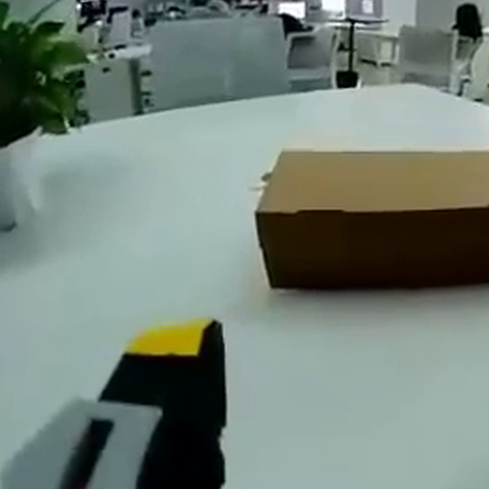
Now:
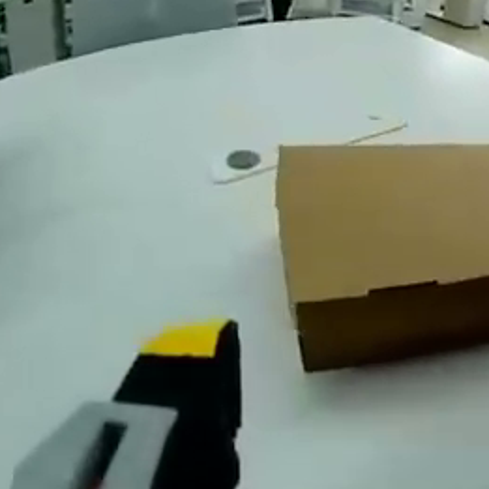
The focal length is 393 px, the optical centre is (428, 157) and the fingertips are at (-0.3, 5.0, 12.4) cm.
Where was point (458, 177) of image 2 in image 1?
[398, 166]
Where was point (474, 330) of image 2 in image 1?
[399, 273]
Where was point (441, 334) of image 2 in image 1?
[368, 270]
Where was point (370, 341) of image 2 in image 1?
[312, 263]
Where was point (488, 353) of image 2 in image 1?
[425, 297]
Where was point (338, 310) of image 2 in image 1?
[281, 225]
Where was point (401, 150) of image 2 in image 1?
[372, 154]
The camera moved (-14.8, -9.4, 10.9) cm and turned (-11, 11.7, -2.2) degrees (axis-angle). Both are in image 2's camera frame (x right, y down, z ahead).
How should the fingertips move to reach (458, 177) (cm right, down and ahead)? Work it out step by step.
Match in image 1: (398, 166)
Lens distortion: small
With the camera's turn undone = (398, 166) rotated by (11, -11.7, 2.2) degrees = (315, 86)
Shift in x = 315 − 458 = -143 px
Pixels from centre = 315 − 428 = -113 px
Depth = (focal length × move right − pixels from centre × move ahead) ÷ shift = (393 × (-14.8) − (-113) × 10.9) ÷ (-143) = (-5816.4 − (-1231.7)) ÷ (-143) = -4584.7 ÷ (-143) = 32.1 cm
Right of the camera = (x − centre x) × depth ÷ focal length = (458 − 428) × 32.1 ÷ 393 = 2.5 cm
Down from the camera = (y − centre y) × depth ÷ focal length = (177 − 157) × 32.1 ÷ 393 = 1.6 cm
Offset = (right, down, depth) − fingertips = (2.5, 1.6, 32.1) − (-0.3, 5.0, 12.4) = (2.8, -3.4, 19.7) cm
Would the fingertips close on that exact spot? no
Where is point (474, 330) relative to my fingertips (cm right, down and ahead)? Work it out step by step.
Match in image 1: (399, 273)
Lens distortion: significant, but it mostly cancels in the depth
With the camera's turn undone = (399, 273) rotated by (11, -11.7, 2.2) degrees = (315, 194)
Shift in x = 315 − 474 = -159 px
Pixels from centre = 315 − 428 = -113 px
Depth = (focal length × move right − pixels from centre × move ahead) ÷ shift = (393 × (-14.8) − (-113) × 10.9) ÷ (-159) = (-5816.4 − (-1231.7)) ÷ (-159) = -4584.7 ÷ (-159) = 28.8 cm
Right of the camera ≈ 3.6 cm
Down from the camera ≈ 13.7 cm
Offset = (right, down, depth) − fingertips = (3.6, 13.7, 28.8) − (-0.3, 5.0, 12.4) = (3.9, 8.7, 16.4) cm
Would the fingertips close on that exact spot? no
